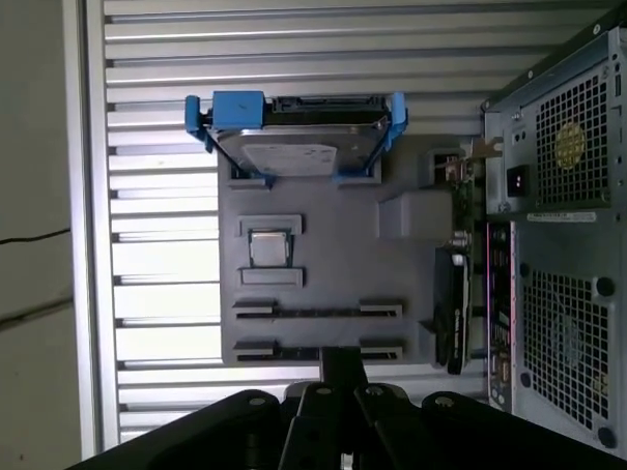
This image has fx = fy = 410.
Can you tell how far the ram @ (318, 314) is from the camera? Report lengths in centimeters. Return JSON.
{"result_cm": 35.9}
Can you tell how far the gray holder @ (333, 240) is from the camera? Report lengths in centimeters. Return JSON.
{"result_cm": 36.5}
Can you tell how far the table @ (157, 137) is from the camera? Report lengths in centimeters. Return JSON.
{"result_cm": 37.0}
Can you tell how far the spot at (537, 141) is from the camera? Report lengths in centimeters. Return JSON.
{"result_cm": 30.6}
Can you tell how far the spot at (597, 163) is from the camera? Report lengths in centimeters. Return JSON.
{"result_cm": 24.6}
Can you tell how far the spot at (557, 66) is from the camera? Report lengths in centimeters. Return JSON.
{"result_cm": 25.8}
